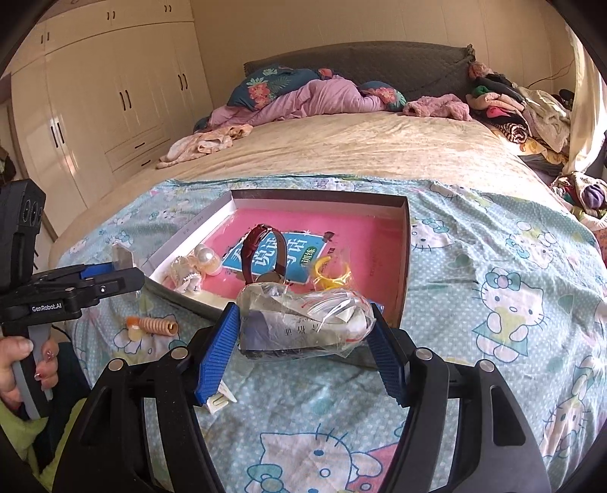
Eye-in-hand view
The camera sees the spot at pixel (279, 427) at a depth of 5.6 inches.
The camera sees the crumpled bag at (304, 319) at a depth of 3.9 inches.
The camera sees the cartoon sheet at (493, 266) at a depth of 7.9 inches.
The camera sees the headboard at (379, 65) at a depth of 53.7 inches.
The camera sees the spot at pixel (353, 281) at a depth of 9.3 inches.
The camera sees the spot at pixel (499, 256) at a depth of 8.5 inches.
